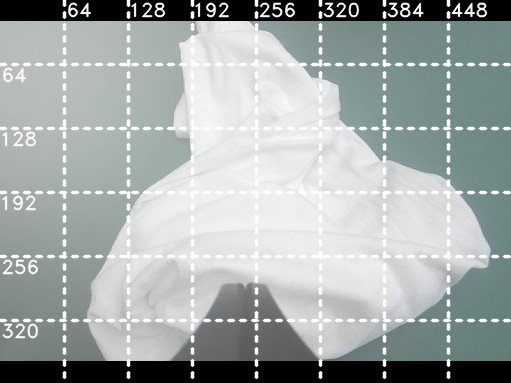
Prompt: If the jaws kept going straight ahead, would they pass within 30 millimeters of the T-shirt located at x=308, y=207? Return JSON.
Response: {"answer": false}

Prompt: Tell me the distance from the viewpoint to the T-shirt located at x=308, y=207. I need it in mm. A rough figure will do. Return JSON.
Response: {"answer_mm": 304}

